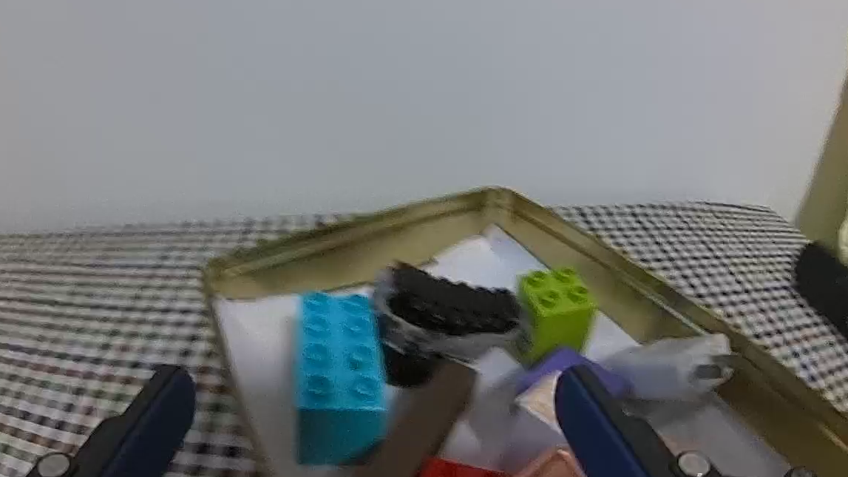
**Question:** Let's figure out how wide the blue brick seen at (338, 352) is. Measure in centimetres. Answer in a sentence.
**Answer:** Width-wise, the blue brick seen at (338, 352) comes in at 3.1 centimetres.

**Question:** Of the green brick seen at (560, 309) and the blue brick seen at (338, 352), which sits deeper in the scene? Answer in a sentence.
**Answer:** Measured from the camera, the farther of the green brick seen at (560, 309) and the blue brick seen at (338, 352) is the green brick.

